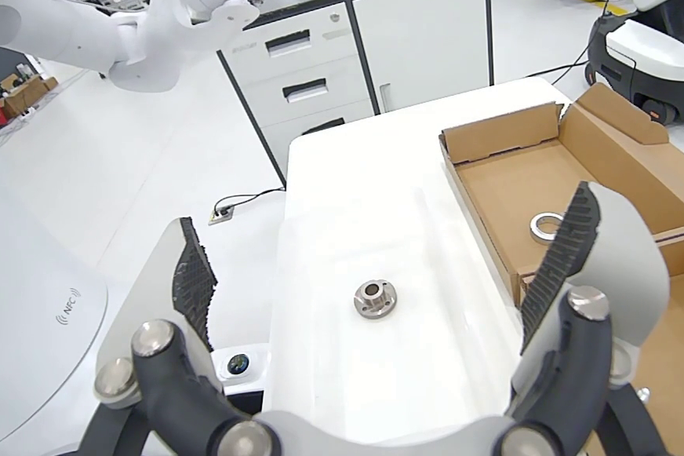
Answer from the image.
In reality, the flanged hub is 5.5 cm wide.
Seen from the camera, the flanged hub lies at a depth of 46.9 cm.
